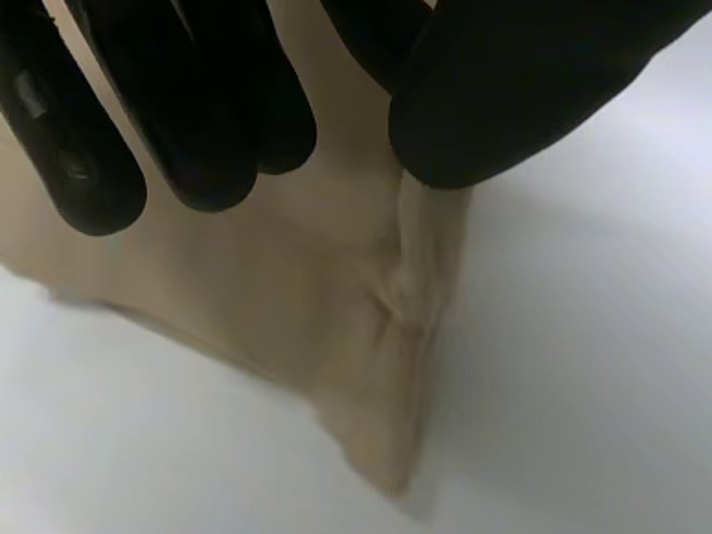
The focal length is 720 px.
Q: Tell me how far into the scene the surface at x=563, y=253 sits, measured from the camera. I need it in mm. A rough figure will do.
A: approximately 215 mm
Q: From the viewpoint of this shot, is the surface at x=466, y=435 under 100 mm away?
A: no
Q: Is the surface at x=532, y=288 out past 120 mm from the camera?
A: yes
Q: I want to know how far the surface at x=585, y=358 is from the camera. I need it in mm. A rough figure will do.
A: approximately 205 mm
Q: What distance separates the surface at x=552, y=162 from the camera? I need it in mm. A rough figure will do.
A: approximately 224 mm
Q: what is distance of the surface at x=650, y=177 to the camera
I need it in mm. A rough figure will do.
A: approximately 219 mm
Q: camera to the surface at x=149, y=487 distance pls
I need it in mm. A rough figure will do.
A: approximately 209 mm
